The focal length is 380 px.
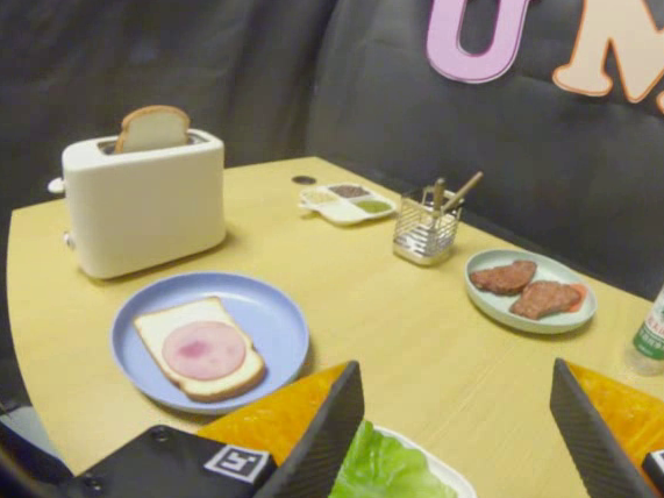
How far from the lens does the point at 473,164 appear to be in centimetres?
76.6

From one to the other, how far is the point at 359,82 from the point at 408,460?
0.972 metres

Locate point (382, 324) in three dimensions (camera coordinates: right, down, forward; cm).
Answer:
(5.7, 10.4, 45.3)

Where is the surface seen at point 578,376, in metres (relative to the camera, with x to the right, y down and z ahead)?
(0.083, 0.056, 0.109)

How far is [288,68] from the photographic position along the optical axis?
0.950m

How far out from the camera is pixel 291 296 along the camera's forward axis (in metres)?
0.494

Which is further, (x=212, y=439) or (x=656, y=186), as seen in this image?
(x=656, y=186)

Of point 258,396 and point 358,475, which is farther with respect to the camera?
point 258,396

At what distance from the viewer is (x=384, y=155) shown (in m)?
0.946

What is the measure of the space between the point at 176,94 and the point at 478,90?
0.711m

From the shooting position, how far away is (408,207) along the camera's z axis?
1.923 feet

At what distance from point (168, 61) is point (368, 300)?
773 millimetres

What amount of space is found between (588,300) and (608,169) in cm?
30.3

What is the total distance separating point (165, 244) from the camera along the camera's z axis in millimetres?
479

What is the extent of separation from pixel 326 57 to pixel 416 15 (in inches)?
12.16

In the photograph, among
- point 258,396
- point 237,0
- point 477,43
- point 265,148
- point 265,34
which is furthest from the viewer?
point 265,148

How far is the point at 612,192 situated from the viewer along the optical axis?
0.544 metres

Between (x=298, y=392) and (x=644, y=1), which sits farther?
(x=644, y=1)

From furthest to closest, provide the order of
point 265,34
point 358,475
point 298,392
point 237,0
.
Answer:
point 265,34 > point 237,0 > point 358,475 > point 298,392

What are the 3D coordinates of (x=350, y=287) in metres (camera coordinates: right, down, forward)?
(0.024, 0.060, 0.517)

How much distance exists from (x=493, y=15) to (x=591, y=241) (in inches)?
23.15

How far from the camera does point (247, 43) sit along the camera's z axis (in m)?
0.840

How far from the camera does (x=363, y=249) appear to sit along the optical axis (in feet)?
1.991
